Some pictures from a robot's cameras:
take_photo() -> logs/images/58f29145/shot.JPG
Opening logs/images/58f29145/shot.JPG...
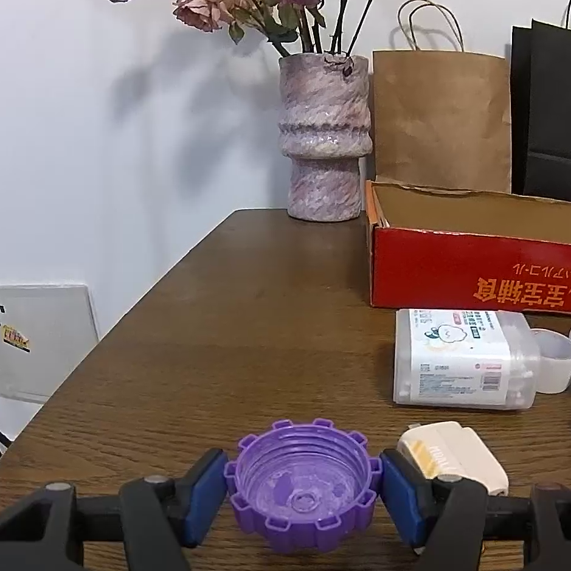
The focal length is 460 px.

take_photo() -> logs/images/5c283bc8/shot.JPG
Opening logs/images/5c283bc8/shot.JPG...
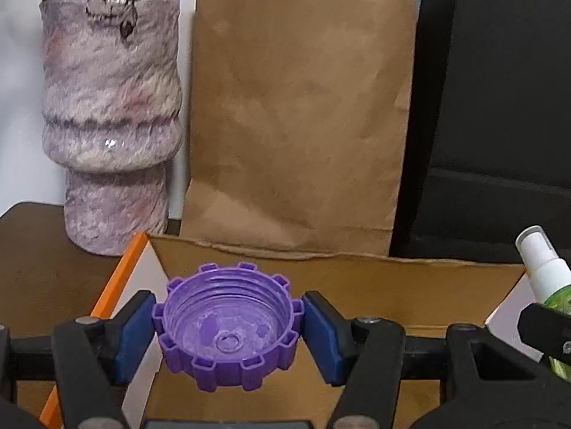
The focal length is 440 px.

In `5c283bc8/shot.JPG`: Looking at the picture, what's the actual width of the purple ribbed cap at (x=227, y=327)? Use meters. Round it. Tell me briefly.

The purple ribbed cap at (x=227, y=327) is roughly 0.05 metres across.

